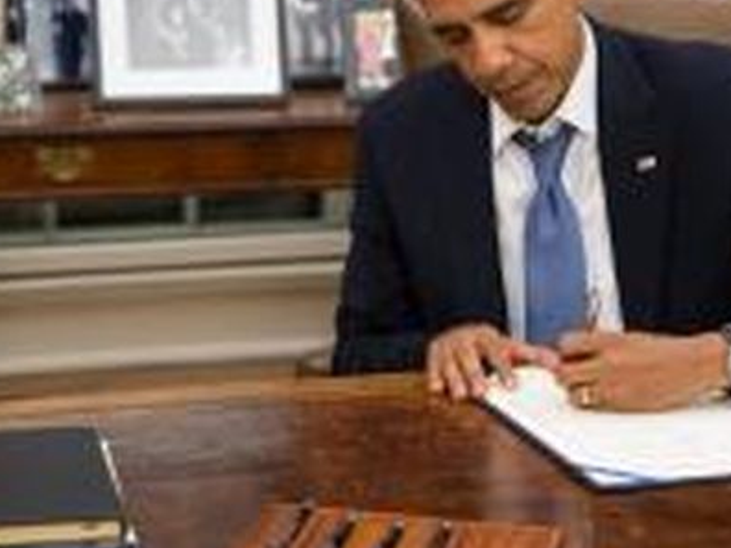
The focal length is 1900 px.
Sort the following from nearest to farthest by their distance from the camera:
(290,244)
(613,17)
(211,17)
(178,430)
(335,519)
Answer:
(335,519), (178,430), (613,17), (211,17), (290,244)

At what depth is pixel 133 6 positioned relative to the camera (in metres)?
3.47

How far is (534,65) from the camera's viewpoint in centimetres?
206

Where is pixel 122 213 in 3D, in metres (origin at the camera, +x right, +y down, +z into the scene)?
(-0.54, -0.13, 4.21)

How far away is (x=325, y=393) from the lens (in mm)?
1889

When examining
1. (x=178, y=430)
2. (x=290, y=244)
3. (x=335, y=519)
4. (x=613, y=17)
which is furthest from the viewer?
(x=290, y=244)

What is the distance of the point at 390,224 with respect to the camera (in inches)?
88.3

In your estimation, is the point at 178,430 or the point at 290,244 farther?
the point at 290,244

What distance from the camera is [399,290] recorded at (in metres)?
2.26

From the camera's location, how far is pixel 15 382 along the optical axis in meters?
4.06

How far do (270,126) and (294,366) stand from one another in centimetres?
95

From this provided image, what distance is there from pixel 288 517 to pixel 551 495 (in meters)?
0.23

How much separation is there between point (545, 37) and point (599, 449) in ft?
1.79

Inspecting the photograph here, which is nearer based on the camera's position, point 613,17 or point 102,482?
point 102,482

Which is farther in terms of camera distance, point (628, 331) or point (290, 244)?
point (290, 244)

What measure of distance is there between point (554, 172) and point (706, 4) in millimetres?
557

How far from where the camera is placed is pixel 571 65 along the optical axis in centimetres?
213

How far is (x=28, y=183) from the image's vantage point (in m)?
3.28

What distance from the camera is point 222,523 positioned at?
1519 mm

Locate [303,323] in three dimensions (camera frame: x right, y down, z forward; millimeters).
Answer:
(-137, 110, 4228)

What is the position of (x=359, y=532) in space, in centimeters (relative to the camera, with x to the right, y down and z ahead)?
(0, 20, 146)

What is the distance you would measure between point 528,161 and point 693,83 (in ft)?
0.73

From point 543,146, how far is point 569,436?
553 mm
